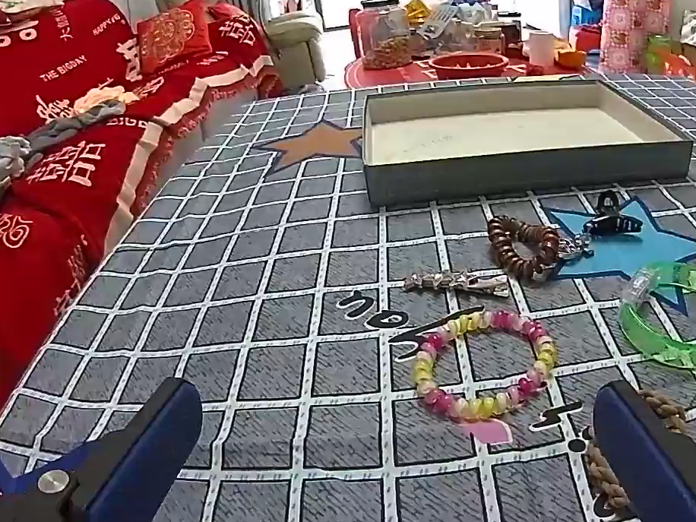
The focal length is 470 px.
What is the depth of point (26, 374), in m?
0.23
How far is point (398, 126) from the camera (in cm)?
51.3
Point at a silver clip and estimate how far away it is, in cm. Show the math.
Location: (421, 280)
Opposite edges: (404, 279), (508, 285)
Size in the image = sqrt((508 - 404)^2 + (285 - 279)^2) = 104 px
True size: about 6.2 cm
Depth = focal length * true size / size in the image = 470 * 6.2 / 104 = 28.0 cm
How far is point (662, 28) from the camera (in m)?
2.25
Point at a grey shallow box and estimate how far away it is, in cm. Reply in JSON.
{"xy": [442, 143], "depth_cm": 45.2}
